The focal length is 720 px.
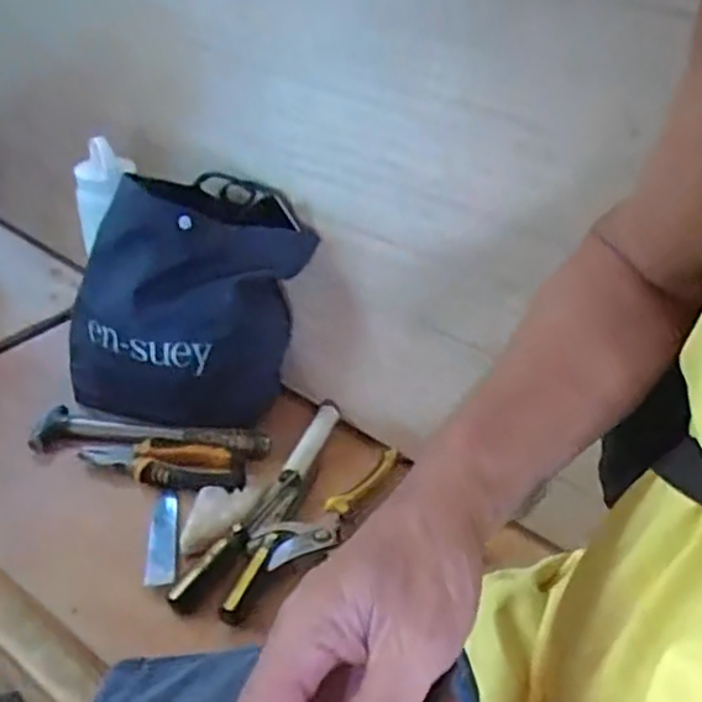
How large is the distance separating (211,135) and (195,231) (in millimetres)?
249

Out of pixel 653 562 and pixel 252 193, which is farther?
pixel 252 193

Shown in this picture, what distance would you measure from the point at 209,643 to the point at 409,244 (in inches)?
15.57

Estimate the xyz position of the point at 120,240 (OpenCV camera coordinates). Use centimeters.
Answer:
(-21.1, -10.1, 65.4)

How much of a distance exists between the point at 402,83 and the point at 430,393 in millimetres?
292

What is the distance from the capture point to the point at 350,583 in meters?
0.279

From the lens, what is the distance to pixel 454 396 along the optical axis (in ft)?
2.210

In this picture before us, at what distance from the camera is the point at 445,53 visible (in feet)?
2.105

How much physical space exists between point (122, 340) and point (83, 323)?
55 mm

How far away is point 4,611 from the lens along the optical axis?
63.9cm

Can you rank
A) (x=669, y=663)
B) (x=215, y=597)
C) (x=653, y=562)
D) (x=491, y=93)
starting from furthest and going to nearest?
(x=491, y=93) > (x=215, y=597) > (x=653, y=562) > (x=669, y=663)

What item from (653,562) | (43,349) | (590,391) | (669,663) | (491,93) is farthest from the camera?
(43,349)

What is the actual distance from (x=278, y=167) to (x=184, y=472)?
0.325m

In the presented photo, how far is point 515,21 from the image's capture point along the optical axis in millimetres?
607

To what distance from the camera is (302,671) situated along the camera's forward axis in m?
0.269

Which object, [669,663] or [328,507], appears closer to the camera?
[669,663]

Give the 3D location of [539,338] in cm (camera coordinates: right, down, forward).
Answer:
(9.7, -0.7, 37.0)

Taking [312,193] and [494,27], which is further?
[312,193]

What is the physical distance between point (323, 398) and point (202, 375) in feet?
0.422

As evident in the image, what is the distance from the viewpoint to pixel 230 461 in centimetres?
69.0

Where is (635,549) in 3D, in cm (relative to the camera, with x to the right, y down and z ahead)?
(12.7, 8.9, 32.0)

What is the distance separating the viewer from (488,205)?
0.633 m

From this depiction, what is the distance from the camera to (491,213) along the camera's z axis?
2.075ft
